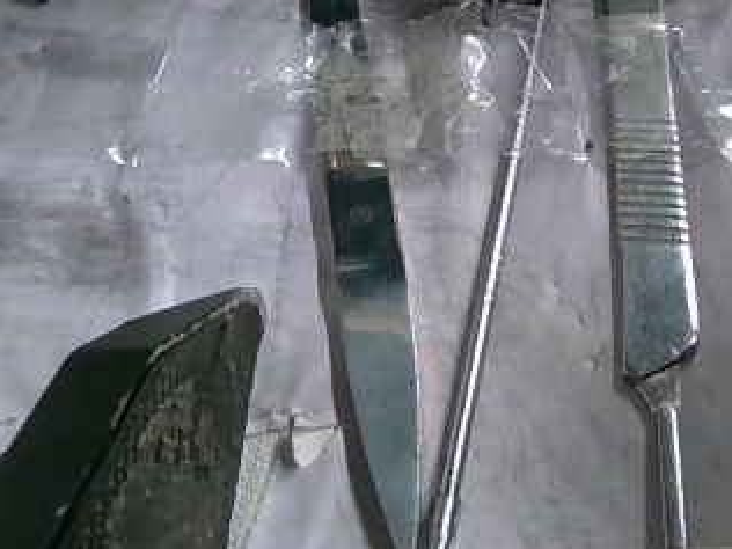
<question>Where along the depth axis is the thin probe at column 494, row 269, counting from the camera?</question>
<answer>approx. 106 mm</answer>
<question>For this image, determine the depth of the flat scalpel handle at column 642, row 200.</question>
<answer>approx. 108 mm</answer>
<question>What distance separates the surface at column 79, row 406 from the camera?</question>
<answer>approx. 71 mm</answer>
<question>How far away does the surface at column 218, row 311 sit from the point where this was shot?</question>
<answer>approx. 88 mm</answer>
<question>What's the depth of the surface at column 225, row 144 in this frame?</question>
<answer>approx. 124 mm</answer>
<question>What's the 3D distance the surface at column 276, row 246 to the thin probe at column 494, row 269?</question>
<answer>approx. 27 mm</answer>
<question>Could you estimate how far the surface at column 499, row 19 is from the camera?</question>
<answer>approx. 130 mm</answer>
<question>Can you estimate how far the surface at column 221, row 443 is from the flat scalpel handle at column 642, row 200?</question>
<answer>approx. 57 mm</answer>
